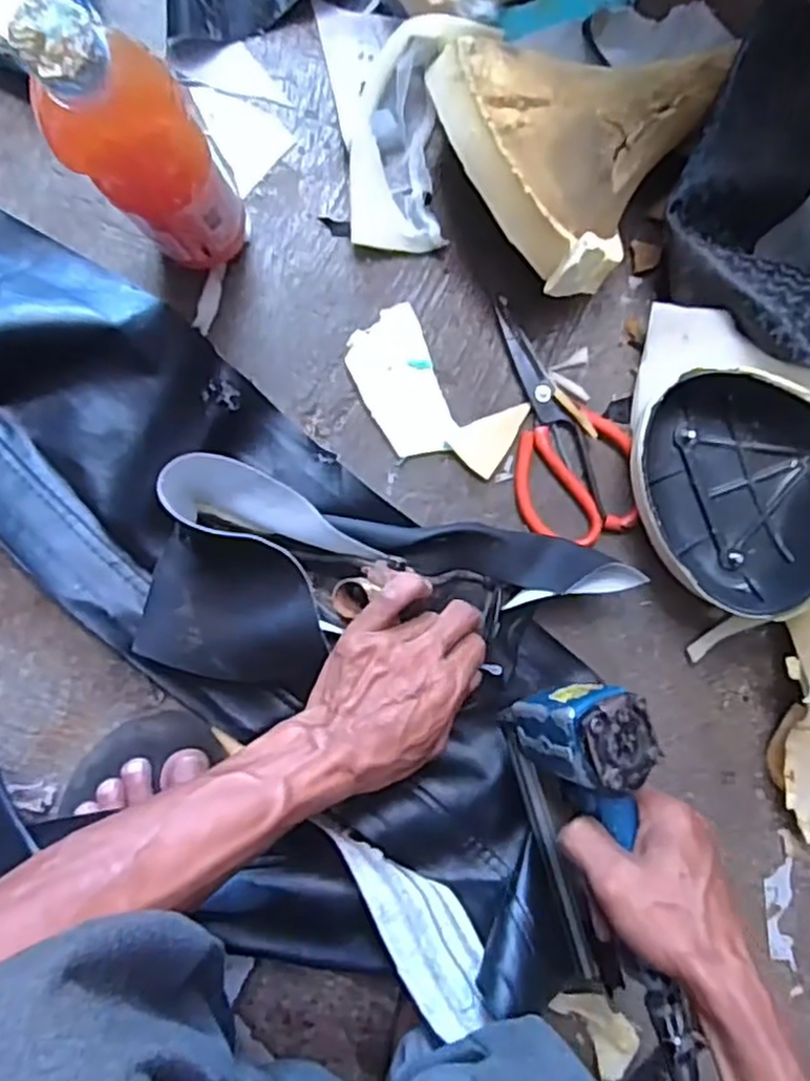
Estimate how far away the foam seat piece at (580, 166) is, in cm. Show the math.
Opposite edges: (425, 79), (725, 79)
True size ~ 19.8 cm
Size in the image = 725 - 425 = 300 px
Focal length ~ 740 px
Depth = focal length * true size / size in the image = 740 * 19.8 / 300 = 48.8 cm
